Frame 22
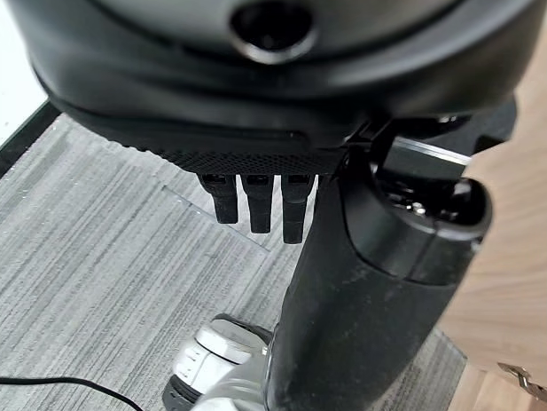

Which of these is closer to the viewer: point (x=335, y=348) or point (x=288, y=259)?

Point (x=335, y=348).

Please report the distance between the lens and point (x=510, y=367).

36.1 cm.

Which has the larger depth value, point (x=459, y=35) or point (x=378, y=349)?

Point (x=378, y=349).

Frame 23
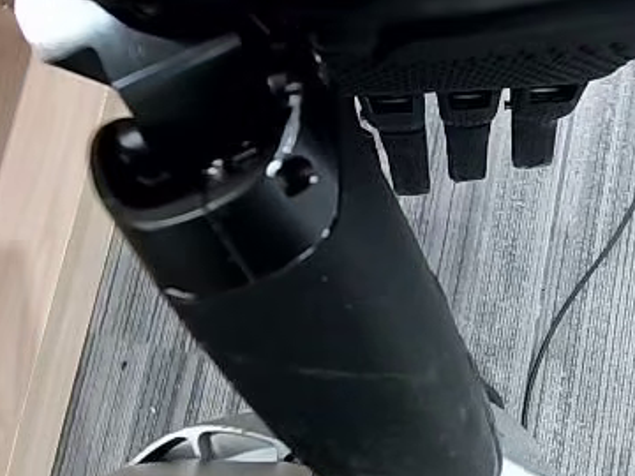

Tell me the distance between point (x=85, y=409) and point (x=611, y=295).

51.6 cm.

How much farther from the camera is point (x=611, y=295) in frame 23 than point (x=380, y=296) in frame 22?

37.1 cm.

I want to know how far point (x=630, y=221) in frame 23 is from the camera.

43.3 cm.

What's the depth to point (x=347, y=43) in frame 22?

4.3 cm.

